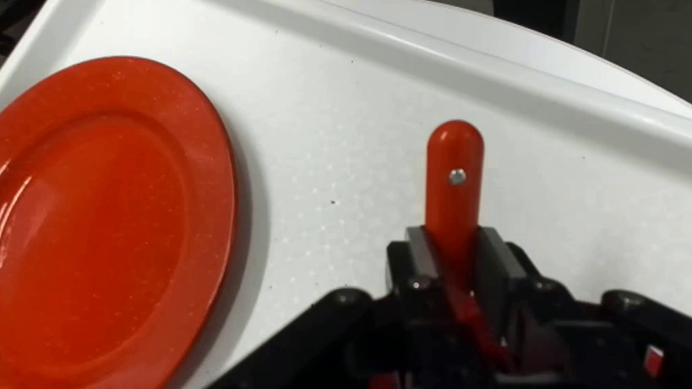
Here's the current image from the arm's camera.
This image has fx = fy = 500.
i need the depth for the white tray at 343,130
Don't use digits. thirty-one centimetres
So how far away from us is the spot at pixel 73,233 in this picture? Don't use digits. thirty-four centimetres
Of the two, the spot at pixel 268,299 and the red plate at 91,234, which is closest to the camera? the spot at pixel 268,299
